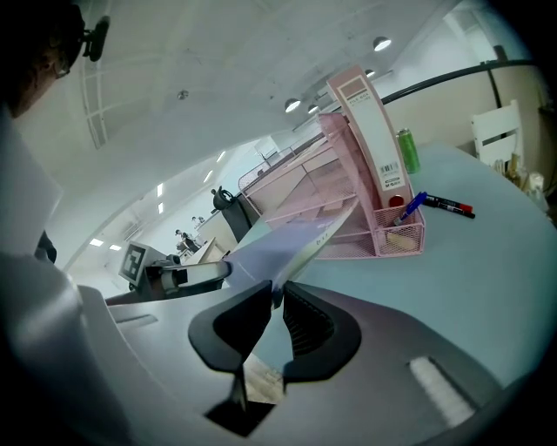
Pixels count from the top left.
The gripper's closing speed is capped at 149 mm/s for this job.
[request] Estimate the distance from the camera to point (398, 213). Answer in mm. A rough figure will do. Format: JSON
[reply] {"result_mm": 203}
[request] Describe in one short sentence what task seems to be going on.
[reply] A gripper seems to be handling a thin, flat item next to a pink mesh desk organizer.
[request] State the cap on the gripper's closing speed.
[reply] 149 mm/s
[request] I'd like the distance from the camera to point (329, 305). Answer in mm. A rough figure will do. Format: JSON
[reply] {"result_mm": 64}
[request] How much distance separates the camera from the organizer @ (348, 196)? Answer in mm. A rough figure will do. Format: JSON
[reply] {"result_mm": 188}
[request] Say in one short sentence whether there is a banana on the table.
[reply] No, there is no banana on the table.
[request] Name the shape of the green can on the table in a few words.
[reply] An upright cylinder.
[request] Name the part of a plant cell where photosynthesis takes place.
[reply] The chloroplast.
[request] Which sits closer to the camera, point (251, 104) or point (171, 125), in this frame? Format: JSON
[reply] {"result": "point (171, 125)"}
